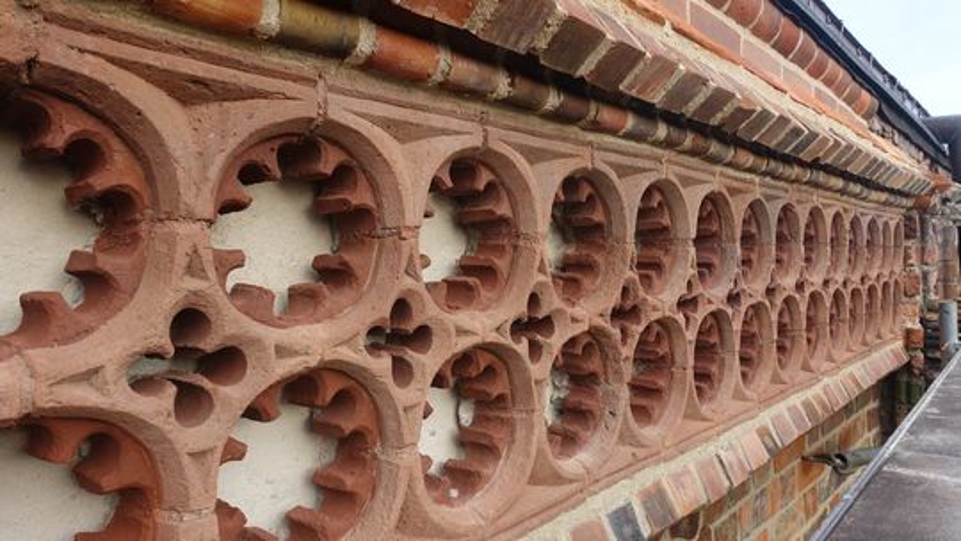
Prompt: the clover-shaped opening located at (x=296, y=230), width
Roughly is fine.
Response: Around 0.2 metres.

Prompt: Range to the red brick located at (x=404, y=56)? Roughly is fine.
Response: Around 1.3 metres.

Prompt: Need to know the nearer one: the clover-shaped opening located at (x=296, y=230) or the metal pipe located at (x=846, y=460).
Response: The clover-shaped opening.

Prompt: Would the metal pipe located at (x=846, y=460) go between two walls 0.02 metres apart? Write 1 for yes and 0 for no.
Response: 0

